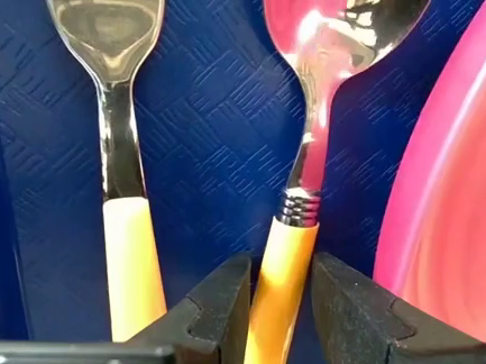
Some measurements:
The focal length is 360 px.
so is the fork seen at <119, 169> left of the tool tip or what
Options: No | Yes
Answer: Yes
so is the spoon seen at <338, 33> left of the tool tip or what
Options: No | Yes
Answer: No
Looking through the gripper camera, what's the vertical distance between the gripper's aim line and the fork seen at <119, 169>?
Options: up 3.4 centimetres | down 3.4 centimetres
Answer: up 3.4 centimetres
